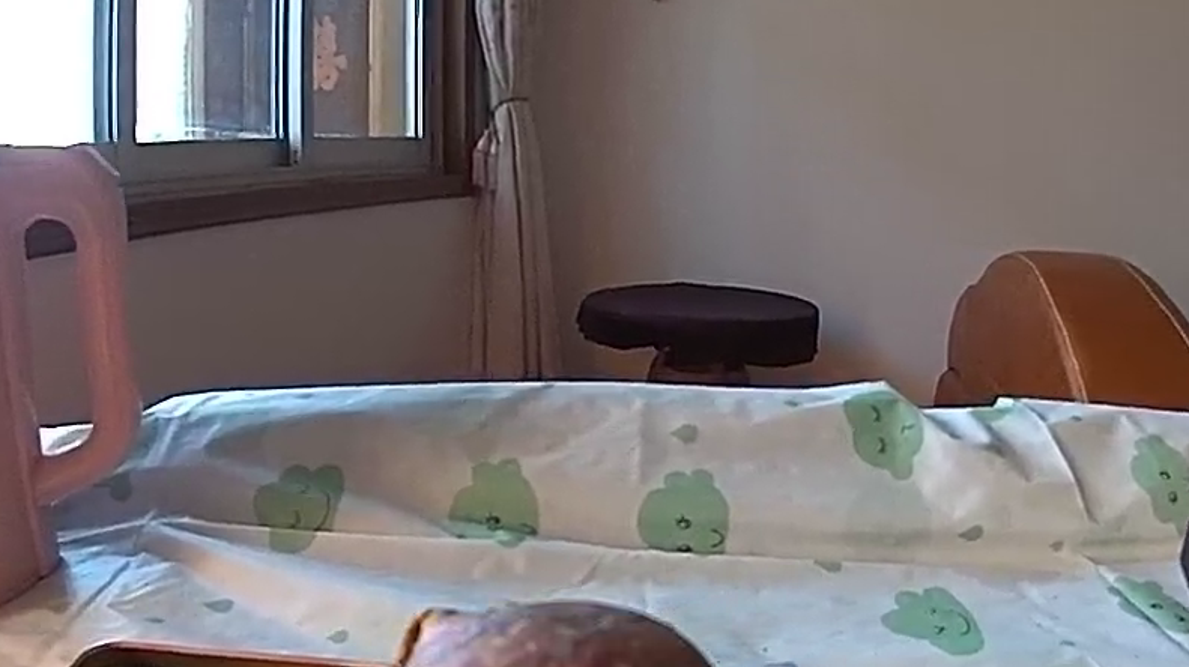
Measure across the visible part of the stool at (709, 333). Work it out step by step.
Physical span ≈ 57.3 cm
Endpoints: (580, 327), (817, 338)
Apparent span = √((817 − 580)² + (338 − 327)²) = 237 px
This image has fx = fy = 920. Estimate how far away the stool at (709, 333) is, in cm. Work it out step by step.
Distance from the camera = focal length × physical span / apparent span = 920 × 57.3 / 237 = 222.4 cm
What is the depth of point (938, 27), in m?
2.155
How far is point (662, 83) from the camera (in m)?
2.452
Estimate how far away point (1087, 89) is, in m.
2.058
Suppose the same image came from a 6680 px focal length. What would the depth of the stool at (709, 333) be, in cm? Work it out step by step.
Distance from the camera = focal length × physical span / apparent span = 6680 × 57.3 / 237 = 1615.0 cm
